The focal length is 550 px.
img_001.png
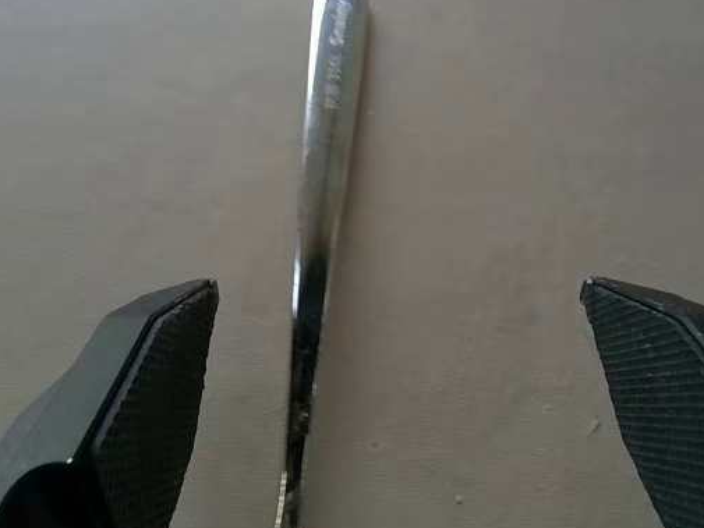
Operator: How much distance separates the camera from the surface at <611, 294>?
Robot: 9.4 cm
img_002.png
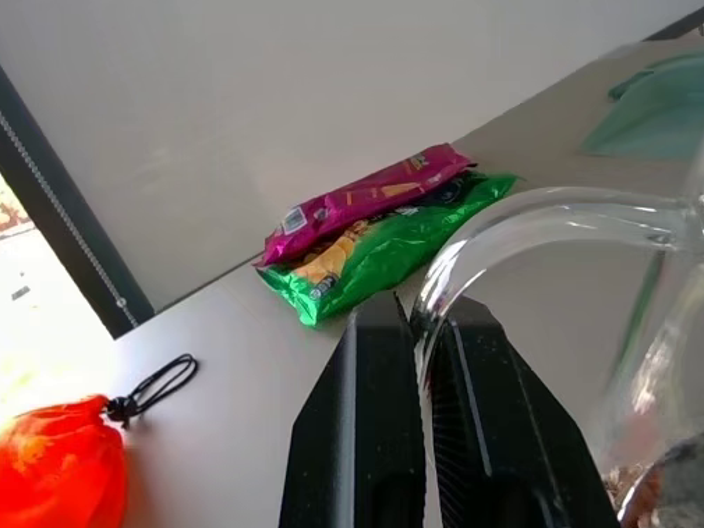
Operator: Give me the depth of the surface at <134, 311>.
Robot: 63.2 cm
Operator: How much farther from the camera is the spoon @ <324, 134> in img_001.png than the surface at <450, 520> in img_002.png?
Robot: 5.9 cm
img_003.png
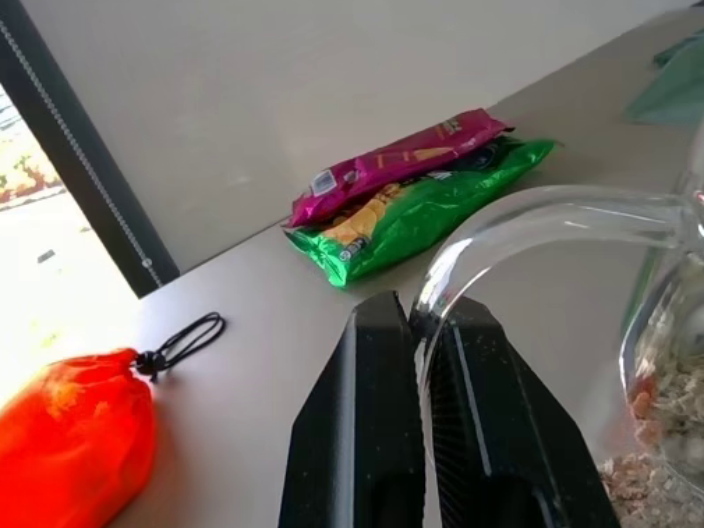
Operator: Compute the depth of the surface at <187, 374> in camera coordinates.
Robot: 36.8 cm
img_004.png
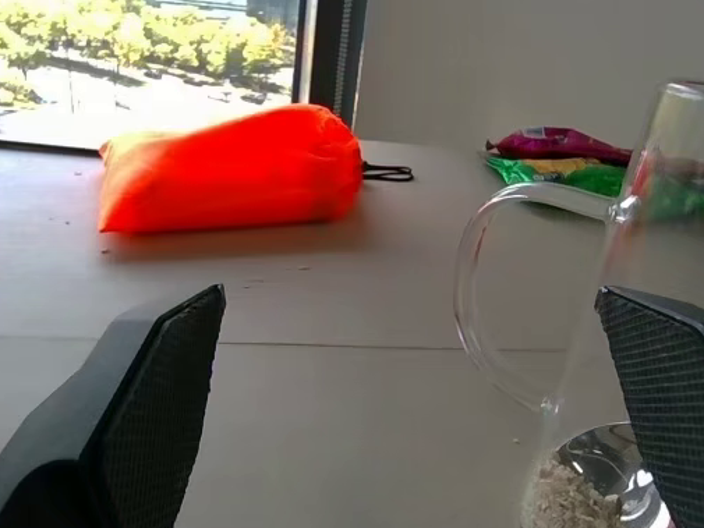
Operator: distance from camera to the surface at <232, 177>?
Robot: 30.4 cm
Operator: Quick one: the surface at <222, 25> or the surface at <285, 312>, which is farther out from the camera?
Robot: the surface at <222, 25>
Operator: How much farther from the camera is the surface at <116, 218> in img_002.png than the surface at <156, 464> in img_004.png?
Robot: 53.7 cm
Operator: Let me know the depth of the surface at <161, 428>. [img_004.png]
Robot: 7.2 cm
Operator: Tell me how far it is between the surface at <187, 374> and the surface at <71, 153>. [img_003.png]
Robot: 33.7 cm
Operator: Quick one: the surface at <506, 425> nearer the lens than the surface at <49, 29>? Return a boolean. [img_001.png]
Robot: true
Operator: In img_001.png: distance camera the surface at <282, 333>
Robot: 11.8 cm
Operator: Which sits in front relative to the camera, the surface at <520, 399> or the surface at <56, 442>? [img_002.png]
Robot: the surface at <520, 399>
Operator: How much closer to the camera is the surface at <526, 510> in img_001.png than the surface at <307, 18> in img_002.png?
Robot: 53.4 cm
